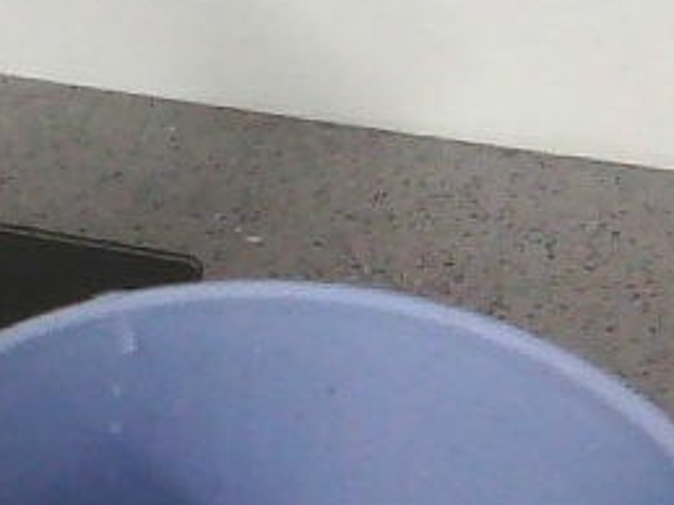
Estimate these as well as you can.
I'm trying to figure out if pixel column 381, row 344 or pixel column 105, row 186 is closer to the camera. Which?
Closer: pixel column 381, row 344
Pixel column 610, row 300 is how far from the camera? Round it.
0.37 meters, roughly.
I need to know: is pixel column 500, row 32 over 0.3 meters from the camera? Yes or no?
yes
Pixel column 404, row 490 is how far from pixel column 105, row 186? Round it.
Roughly 0.25 meters.
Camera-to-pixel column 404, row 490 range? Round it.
It's 0.16 meters away.
